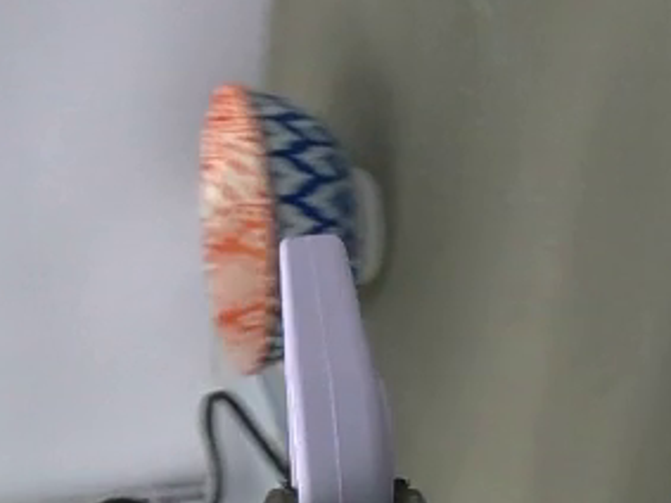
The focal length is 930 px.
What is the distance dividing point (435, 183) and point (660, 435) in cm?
14.1

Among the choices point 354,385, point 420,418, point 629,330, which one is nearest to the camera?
point 354,385

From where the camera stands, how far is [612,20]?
0.764ft

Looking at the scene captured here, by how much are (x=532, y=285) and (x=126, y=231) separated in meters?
0.416

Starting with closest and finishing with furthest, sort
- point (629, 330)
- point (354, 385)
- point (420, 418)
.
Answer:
point (354, 385)
point (629, 330)
point (420, 418)

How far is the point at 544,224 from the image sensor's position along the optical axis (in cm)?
26.5

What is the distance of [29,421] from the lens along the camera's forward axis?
2.302 feet

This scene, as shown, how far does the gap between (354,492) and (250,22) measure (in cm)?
48.9

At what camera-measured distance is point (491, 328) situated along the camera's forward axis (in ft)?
0.974

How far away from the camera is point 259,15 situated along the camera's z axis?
0.561 meters

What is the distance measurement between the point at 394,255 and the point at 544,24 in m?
0.132

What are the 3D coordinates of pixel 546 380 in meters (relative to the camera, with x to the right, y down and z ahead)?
(0.062, 0.038, 0.266)

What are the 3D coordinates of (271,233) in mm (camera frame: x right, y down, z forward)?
(-22, -5, 333)

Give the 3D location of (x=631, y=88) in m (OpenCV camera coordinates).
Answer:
(0.071, -0.038, 0.226)

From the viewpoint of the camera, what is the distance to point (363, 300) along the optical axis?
407 mm

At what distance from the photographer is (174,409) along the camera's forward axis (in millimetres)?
737

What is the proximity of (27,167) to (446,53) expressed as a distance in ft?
1.171

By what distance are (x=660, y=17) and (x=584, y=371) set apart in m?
0.091

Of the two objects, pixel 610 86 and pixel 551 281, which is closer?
pixel 610 86

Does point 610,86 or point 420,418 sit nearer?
point 610,86

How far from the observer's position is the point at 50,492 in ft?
2.442

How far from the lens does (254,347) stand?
39.9 centimetres
